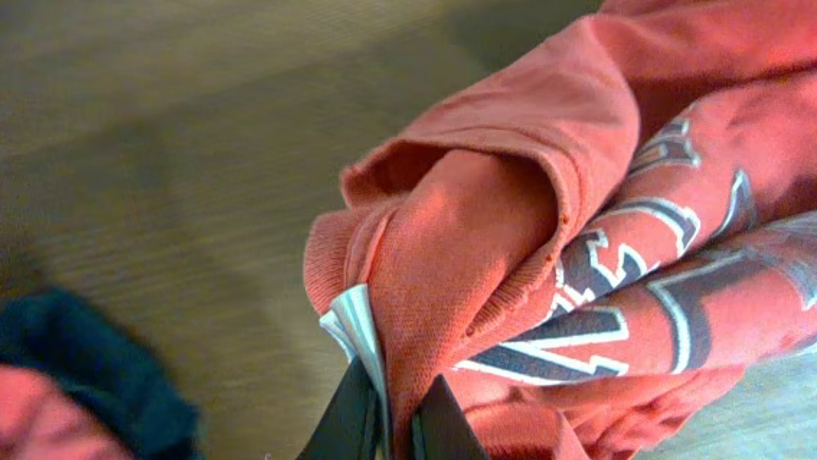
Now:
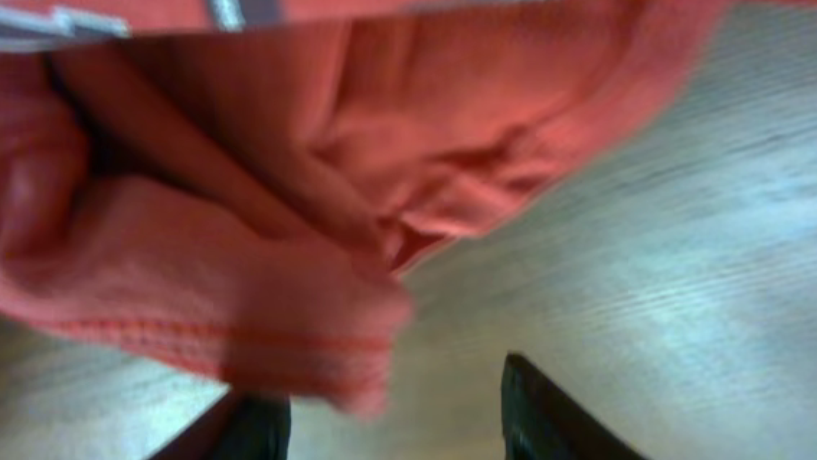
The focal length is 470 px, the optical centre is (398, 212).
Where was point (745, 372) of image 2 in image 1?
out of view
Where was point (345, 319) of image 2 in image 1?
out of view
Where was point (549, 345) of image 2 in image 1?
out of view
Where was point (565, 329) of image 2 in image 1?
out of view
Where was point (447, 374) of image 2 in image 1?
out of view
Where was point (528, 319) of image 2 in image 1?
out of view
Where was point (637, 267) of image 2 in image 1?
out of view
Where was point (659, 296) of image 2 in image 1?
out of view
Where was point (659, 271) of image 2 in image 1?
out of view
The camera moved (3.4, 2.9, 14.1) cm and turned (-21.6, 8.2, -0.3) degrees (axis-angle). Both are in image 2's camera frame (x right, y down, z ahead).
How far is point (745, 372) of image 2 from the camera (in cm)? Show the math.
In image 1: out of view, so can't triangulate
Estimated depth: about 16.0 cm
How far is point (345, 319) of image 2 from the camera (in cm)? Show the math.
In image 1: out of view, so can't triangulate
Estimated depth: about 7.8 cm
